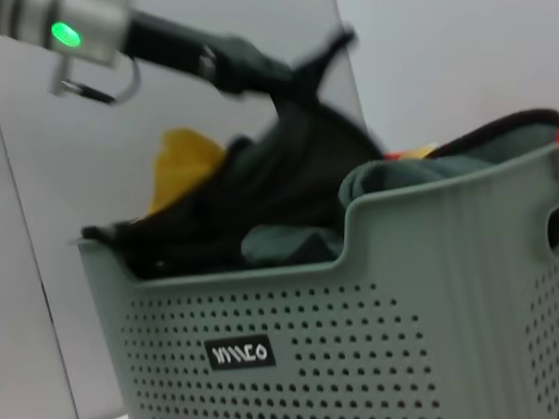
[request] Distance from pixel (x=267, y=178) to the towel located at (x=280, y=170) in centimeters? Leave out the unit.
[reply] 1.1
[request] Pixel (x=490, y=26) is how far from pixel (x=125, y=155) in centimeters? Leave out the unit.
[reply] 38.2
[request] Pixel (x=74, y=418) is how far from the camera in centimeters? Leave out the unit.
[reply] 75.1
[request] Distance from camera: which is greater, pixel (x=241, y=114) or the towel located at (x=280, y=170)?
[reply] pixel (x=241, y=114)
